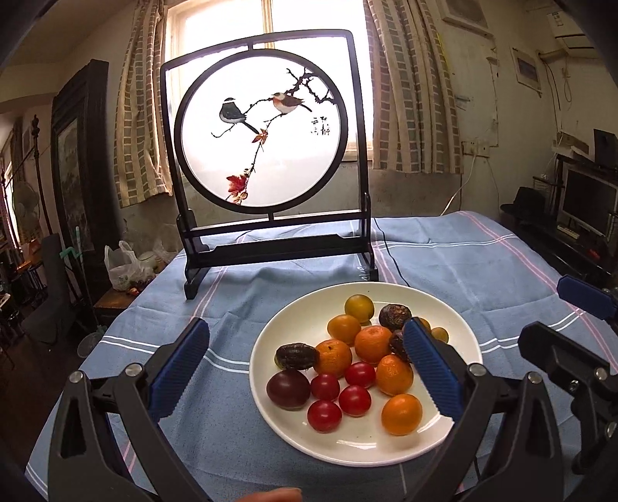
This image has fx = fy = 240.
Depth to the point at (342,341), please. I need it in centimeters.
Approximately 26 cm.
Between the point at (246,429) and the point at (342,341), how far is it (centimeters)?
About 15 cm, straight-line.
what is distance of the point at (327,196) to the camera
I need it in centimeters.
Approximately 110 cm.
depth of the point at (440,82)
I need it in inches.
About 27 in.
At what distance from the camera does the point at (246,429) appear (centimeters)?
Looks like 18 cm.
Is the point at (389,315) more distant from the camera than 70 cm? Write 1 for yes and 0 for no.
0
